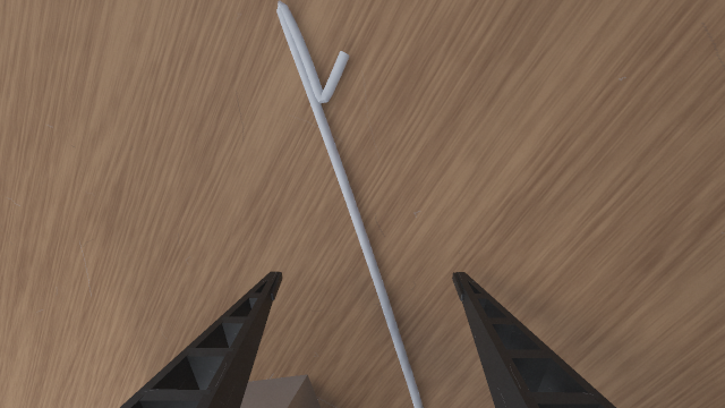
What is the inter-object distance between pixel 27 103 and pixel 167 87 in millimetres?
134

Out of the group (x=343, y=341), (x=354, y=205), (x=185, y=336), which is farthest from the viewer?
(x=185, y=336)

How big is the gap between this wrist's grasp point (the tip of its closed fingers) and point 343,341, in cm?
7.1

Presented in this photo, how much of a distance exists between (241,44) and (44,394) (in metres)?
0.398

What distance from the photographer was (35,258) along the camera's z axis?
26.3cm

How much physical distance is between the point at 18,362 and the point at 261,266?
321mm

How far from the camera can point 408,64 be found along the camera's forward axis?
149 mm

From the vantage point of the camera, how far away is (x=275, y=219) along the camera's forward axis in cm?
18.8

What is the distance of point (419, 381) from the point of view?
0.183m

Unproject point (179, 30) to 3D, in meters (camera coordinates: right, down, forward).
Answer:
(-0.109, -0.103, 0.181)

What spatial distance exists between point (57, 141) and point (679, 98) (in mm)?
372

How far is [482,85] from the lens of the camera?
0.467 feet

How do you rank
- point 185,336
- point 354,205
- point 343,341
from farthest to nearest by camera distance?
1. point 185,336
2. point 343,341
3. point 354,205

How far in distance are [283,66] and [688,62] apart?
0.180 m

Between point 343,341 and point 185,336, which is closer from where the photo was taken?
point 343,341

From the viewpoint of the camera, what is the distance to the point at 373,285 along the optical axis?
0.586 ft

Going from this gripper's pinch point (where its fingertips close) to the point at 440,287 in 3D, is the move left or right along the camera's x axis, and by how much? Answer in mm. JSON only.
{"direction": "right", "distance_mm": 41}

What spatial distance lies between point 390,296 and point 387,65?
0.413 ft

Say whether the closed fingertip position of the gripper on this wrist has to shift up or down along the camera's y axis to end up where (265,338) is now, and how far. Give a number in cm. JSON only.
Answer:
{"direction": "down", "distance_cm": 5.8}

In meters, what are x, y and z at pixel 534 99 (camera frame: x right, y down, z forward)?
(0.078, -0.047, 0.138)

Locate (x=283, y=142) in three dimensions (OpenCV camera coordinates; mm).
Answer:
(-46, -36, 176)

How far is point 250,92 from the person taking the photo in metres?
0.176

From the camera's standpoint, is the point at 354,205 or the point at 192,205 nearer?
the point at 354,205

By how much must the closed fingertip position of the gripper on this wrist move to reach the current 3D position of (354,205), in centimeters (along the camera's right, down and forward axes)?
(-0.7, -3.3, 2.1)

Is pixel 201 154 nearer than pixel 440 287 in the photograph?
No

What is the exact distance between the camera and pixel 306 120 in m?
0.170

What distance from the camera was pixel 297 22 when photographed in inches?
6.31
